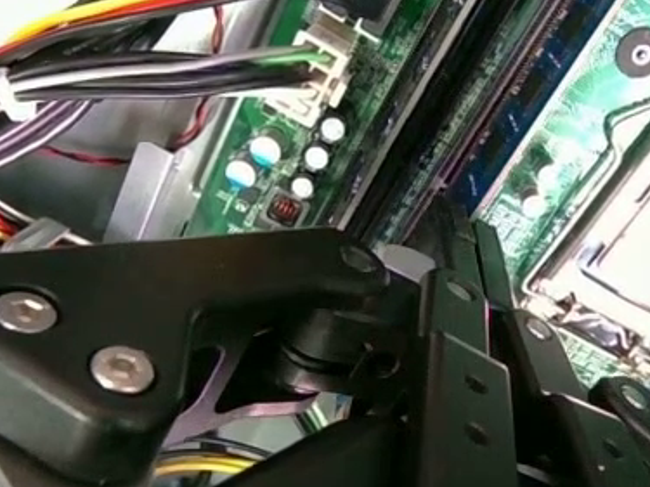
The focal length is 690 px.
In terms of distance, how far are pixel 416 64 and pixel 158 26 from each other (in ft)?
0.195

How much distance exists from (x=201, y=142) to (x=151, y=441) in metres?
0.139

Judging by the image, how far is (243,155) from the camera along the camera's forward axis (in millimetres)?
184

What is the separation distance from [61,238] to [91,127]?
0.037 m

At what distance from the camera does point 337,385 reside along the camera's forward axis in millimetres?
111

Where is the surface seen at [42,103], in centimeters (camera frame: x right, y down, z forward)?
(-5.1, -2.5, 13.3)

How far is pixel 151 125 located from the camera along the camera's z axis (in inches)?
8.13

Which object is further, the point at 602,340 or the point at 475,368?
the point at 602,340

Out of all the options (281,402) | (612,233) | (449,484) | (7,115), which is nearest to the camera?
(449,484)

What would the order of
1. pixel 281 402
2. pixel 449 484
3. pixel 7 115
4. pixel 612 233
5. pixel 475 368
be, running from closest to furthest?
pixel 449 484, pixel 475 368, pixel 281 402, pixel 7 115, pixel 612 233

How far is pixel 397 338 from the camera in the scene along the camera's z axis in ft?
0.362

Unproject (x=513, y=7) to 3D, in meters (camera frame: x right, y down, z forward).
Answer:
(0.043, -0.054, 0.157)

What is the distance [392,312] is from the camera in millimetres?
114

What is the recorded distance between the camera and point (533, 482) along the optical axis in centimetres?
8.7

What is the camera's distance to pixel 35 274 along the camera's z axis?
81 millimetres

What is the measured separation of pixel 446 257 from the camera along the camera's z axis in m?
0.144

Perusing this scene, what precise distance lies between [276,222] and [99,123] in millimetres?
62

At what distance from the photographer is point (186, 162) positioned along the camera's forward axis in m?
0.204

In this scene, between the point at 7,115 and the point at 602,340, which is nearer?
the point at 7,115

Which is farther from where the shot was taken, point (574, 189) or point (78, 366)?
point (574, 189)

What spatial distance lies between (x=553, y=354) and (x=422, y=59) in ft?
0.253

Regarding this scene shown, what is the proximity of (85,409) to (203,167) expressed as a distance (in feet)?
0.462

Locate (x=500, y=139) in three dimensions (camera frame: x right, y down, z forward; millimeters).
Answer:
(45, -26, 173)
